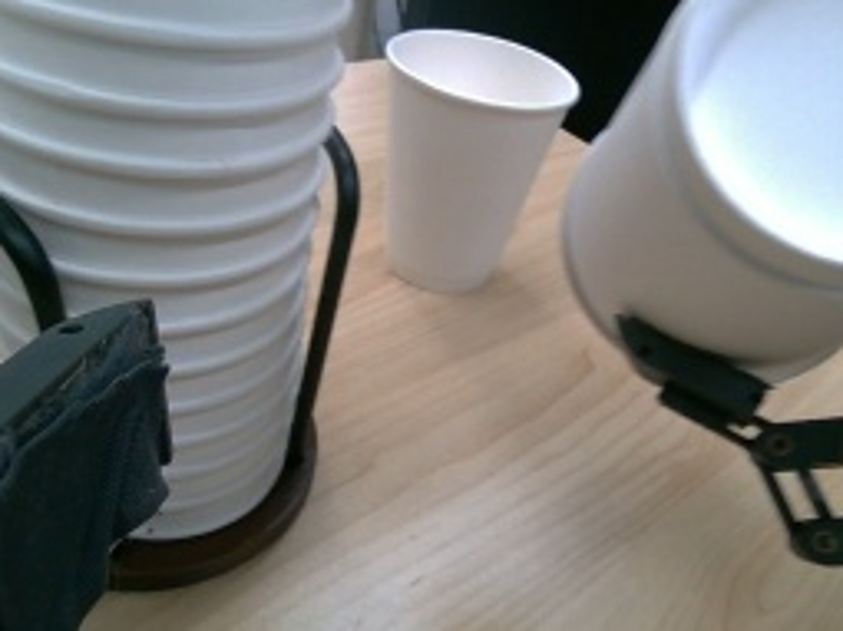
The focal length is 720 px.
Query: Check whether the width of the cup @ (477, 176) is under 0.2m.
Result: yes
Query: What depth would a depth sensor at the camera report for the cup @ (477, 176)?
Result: The cup @ (477, 176) sits about 0.32m away.
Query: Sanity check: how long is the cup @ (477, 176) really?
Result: It's about 0.12m long.
